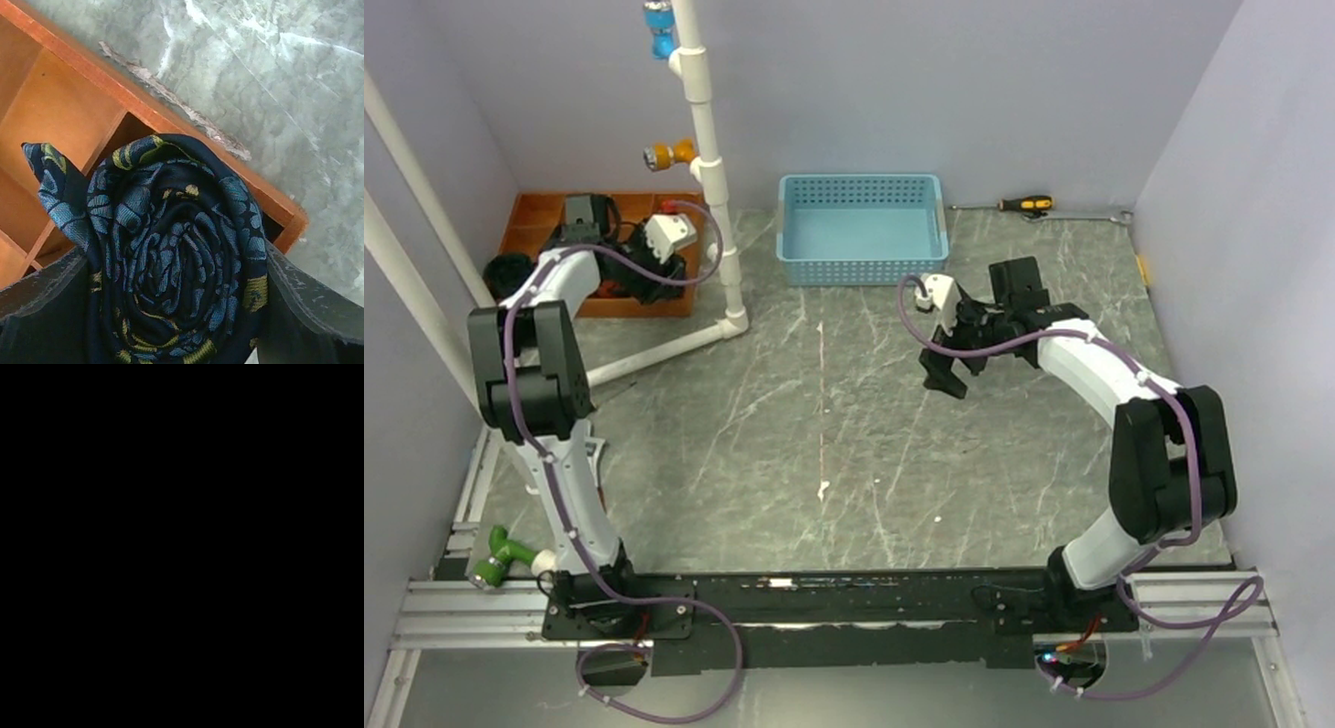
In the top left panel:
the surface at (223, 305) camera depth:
0.111 meters.
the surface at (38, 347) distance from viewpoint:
0.076 meters.
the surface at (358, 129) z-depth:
0.186 meters.
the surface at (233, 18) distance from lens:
0.202 meters.
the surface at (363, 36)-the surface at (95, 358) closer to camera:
The surface at (95, 358).
